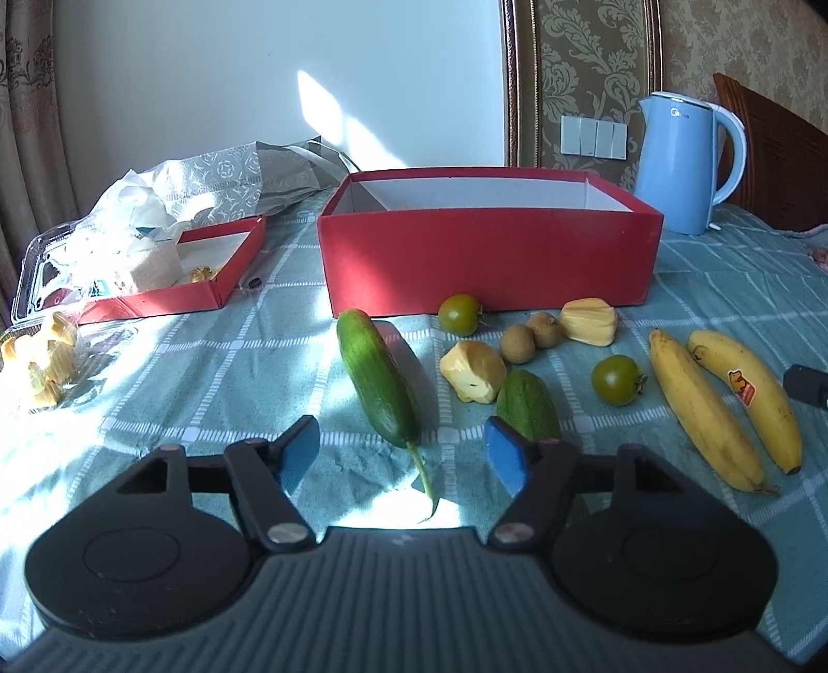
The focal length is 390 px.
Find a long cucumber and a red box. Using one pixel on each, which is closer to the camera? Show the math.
Long cucumber: pixel (376, 377), depth ≈ 24.0 cm
Red box: pixel (489, 259), depth ≈ 30.7 cm
Compare the depths: 24.0 < 30.7
Closer: long cucumber
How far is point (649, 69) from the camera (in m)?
0.603
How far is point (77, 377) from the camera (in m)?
0.294
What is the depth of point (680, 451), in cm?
19.5
